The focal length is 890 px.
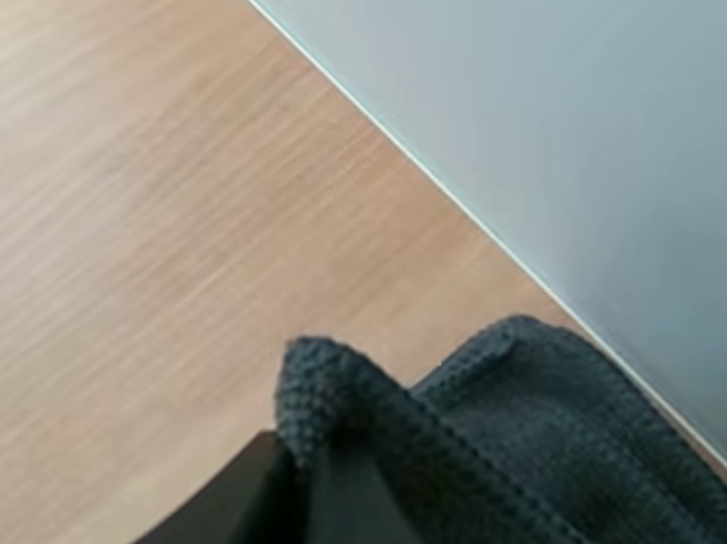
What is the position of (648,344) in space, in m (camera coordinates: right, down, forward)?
(0.057, 0.014, 0.175)

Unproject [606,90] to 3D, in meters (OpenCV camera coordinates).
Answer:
(0.035, -0.026, 0.125)

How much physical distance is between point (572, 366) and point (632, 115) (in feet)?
0.24

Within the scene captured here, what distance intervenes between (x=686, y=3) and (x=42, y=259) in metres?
0.19

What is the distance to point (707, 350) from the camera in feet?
0.51

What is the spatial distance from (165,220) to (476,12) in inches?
4.72

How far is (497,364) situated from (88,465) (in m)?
0.10

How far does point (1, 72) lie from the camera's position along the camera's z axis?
273mm

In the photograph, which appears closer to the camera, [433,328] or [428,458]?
[428,458]

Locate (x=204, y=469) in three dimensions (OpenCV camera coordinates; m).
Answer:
(-0.035, 0.044, 0.201)

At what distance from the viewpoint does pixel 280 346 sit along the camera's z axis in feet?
0.70

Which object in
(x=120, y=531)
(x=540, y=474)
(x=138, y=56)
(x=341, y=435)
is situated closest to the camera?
(x=341, y=435)

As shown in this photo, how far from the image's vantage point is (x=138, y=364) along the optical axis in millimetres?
217

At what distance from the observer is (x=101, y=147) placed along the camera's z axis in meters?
0.25

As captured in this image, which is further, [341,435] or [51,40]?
[51,40]

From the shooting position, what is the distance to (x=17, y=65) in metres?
0.27

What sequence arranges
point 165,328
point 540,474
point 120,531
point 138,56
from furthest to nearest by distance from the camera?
point 138,56 > point 165,328 > point 120,531 > point 540,474

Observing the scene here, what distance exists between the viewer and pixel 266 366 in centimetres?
21.1

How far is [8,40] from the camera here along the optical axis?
0.28 metres

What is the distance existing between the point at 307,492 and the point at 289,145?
150mm

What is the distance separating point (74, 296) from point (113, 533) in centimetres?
6.3

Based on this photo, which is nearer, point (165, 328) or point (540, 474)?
point (540, 474)

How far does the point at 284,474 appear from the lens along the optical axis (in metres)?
0.11
